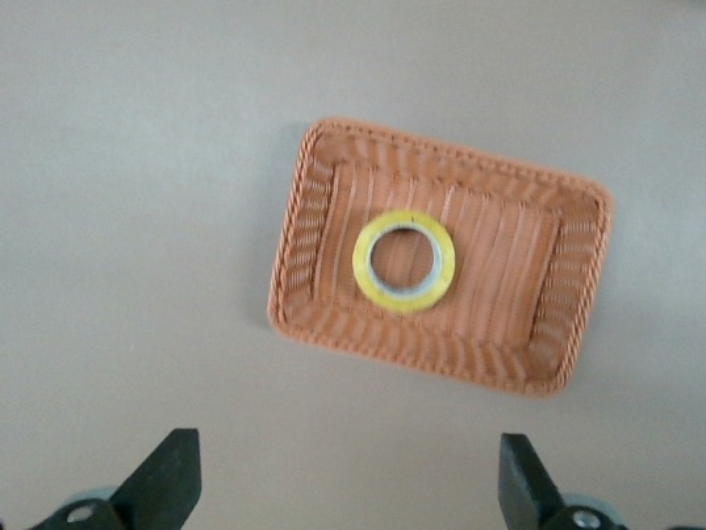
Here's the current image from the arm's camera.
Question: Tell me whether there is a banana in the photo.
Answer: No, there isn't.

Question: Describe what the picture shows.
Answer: A yellow roll of tape lies inside a brownish-orange rectangular woven basket on a plain grey surface, with two dark gripper fingers at the bottom edge.

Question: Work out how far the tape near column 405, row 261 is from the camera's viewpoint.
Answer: Somewhere near 61.1 centimetres.

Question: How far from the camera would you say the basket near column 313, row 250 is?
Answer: Depth: 60.4 centimetres.

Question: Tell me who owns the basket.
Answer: Can't tell from the photo.

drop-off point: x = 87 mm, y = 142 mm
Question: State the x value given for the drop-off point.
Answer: The x value for the drop-off point is 87 mm.

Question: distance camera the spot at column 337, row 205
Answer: About 60.8 centimetres from the camera.

